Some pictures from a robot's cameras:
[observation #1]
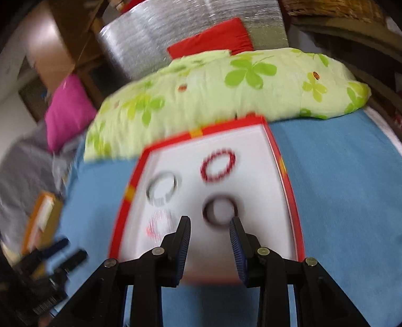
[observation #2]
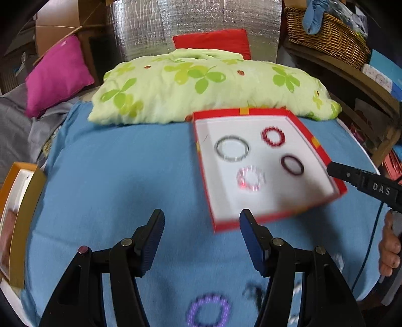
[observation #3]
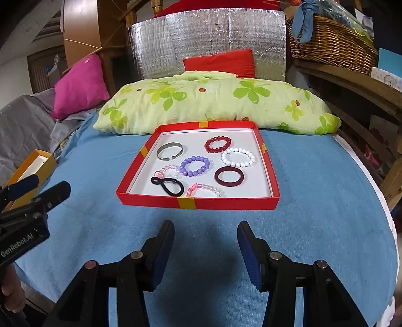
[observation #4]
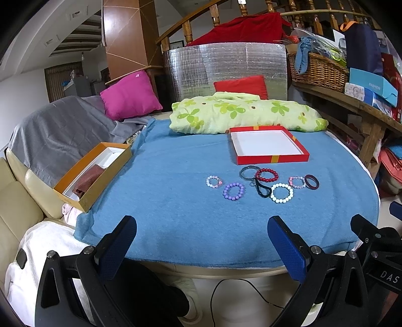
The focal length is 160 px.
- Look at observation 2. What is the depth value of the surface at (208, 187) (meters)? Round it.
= 0.24
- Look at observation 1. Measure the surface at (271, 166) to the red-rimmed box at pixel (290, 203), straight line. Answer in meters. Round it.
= 0.08
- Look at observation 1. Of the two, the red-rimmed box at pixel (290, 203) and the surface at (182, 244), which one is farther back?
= red-rimmed box at pixel (290, 203)
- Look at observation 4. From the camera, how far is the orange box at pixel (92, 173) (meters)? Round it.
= 0.50
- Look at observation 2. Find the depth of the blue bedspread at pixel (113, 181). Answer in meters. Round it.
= 0.26
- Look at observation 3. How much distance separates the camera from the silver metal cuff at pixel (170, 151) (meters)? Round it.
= 0.38
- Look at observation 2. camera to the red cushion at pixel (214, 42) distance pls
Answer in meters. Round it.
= 0.61
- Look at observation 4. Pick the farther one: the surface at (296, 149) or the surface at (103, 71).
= surface at (103, 71)
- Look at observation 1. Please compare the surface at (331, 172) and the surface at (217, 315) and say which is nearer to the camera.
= surface at (217, 315)
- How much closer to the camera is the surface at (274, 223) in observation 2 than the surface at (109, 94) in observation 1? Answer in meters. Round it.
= 0.65
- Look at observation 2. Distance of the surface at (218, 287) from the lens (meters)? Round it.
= 0.15
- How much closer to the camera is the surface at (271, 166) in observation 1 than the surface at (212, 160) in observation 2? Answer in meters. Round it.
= 0.04
